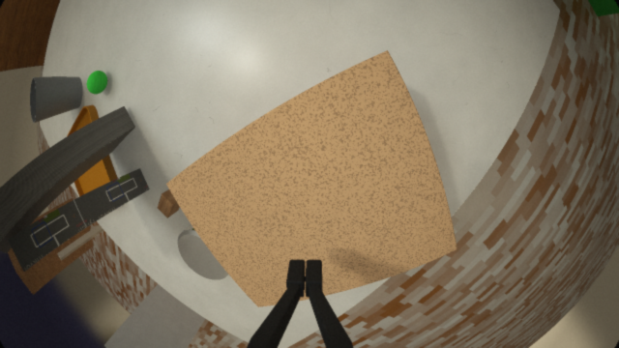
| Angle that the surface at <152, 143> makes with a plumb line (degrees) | 90 |
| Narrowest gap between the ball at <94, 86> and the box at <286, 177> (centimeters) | 24.8 |
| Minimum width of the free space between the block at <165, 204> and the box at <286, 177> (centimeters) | 7.6 |
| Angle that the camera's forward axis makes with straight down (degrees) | 21 |
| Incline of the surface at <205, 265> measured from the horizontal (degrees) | 0 |
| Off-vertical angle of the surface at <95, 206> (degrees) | 0 |
